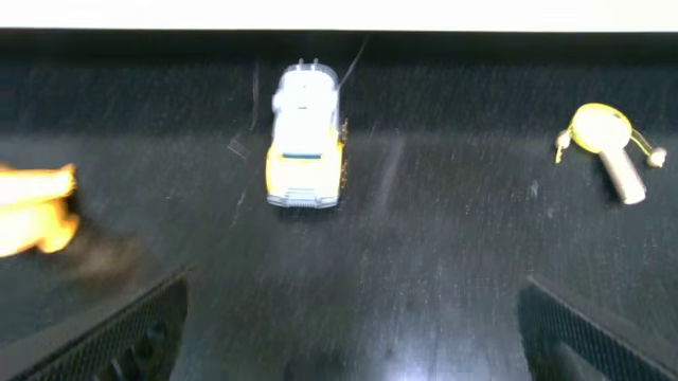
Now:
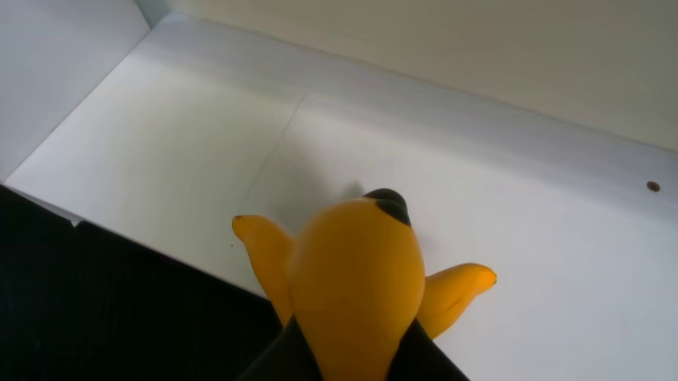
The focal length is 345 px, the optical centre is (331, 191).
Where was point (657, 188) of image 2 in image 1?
out of view
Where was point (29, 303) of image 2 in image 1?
out of view
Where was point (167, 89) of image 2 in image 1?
out of view
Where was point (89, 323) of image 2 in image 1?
out of view
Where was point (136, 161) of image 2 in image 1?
out of view
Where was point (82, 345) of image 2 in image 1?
out of view
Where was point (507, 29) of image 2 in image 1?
out of view
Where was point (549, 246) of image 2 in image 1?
out of view
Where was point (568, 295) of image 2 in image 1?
out of view
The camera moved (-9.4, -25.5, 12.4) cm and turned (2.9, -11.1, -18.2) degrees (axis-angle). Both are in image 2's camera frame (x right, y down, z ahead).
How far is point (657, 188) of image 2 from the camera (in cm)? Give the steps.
Match in image 1: out of view, so can't triangulate
Depth by eye ≈ 22.5 cm
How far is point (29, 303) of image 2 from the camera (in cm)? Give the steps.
Match in image 1: out of view, so can't triangulate
Depth by eye ≈ 28.5 cm
